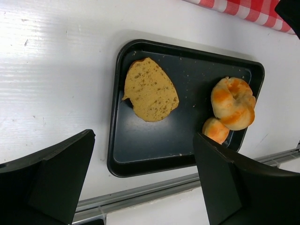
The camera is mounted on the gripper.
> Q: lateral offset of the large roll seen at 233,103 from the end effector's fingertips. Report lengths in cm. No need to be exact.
It's 17 centimetres right.
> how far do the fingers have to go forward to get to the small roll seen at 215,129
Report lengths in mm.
About 140 millimetres.
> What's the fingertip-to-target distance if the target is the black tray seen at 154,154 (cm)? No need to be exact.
I'd put it at 24 centimetres.
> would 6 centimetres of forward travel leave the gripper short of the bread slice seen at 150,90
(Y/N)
Y
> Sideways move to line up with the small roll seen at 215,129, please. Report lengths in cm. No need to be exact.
Maybe 14 centimetres right.
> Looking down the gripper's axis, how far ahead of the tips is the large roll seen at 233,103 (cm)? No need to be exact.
It's 16 centimetres.
